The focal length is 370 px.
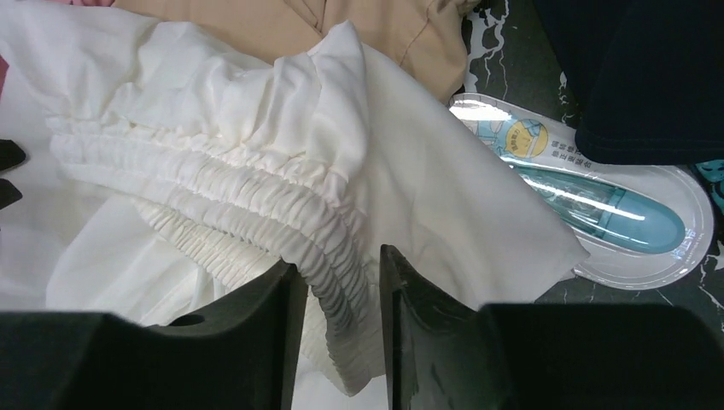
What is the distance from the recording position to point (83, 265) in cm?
20.9

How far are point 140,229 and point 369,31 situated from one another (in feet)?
0.576

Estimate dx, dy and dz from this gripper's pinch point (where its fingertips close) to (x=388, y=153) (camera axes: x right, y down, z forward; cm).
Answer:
(2.0, -4.3, 2.2)

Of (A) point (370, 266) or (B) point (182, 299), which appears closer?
(A) point (370, 266)

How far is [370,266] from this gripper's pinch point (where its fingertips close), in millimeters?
14

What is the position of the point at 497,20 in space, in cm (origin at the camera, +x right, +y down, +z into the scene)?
(8.0, -11.2, 21.8)

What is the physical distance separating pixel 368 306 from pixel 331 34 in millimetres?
125

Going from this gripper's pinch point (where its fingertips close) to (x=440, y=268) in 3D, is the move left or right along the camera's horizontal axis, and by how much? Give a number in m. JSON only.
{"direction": "right", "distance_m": 0.043}

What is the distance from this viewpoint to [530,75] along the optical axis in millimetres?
213

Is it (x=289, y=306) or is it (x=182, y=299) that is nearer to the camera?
(x=289, y=306)

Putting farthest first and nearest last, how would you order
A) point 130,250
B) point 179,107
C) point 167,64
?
point 130,250 > point 167,64 > point 179,107

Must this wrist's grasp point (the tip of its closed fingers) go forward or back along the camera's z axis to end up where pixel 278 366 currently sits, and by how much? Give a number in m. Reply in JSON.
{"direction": "back", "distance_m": 0.053}

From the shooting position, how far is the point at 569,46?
0.200 meters

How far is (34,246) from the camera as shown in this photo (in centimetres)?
25.0

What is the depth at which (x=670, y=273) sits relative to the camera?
0.189 meters

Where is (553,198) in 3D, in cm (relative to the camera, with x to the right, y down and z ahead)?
(10.6, -0.6, 20.5)

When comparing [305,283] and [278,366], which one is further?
[305,283]

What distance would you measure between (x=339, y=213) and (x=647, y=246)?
16.2cm

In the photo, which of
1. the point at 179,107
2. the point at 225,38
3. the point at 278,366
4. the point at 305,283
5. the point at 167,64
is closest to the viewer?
the point at 278,366

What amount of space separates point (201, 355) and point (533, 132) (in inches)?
8.28

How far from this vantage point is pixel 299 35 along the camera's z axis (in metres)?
0.223

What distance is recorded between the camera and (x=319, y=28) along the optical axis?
0.224 meters

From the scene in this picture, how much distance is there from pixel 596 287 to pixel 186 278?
23.1 centimetres

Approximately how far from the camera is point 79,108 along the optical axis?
0.195 m

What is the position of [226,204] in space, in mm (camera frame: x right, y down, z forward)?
(-55, -2, 149)

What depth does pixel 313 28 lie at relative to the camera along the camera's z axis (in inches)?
8.77

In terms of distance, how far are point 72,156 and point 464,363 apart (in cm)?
22.9
